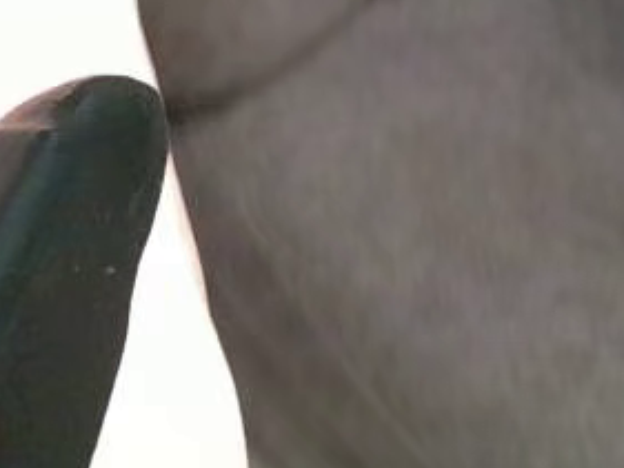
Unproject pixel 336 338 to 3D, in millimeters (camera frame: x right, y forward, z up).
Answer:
(13, 461, -51)

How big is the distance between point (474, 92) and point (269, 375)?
0.194m

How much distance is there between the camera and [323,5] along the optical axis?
41.0 centimetres

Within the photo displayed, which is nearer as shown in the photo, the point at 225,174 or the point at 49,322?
the point at 49,322

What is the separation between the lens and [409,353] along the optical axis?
0.448 meters

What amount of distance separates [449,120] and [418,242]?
6.8cm

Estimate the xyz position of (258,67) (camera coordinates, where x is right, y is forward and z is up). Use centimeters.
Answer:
(-2.4, 40.7, 7.7)

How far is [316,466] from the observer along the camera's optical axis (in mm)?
547

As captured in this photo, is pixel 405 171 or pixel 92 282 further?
pixel 405 171

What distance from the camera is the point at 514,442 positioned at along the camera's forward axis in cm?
44.2

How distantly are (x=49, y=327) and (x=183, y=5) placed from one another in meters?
0.321

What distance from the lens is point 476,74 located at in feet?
1.571

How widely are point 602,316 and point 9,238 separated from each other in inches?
16.30

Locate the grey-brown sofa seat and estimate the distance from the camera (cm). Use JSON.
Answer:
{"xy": [520, 202], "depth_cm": 45.5}

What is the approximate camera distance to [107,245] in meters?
0.080

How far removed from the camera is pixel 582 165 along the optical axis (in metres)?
0.466

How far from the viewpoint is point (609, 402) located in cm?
43.7
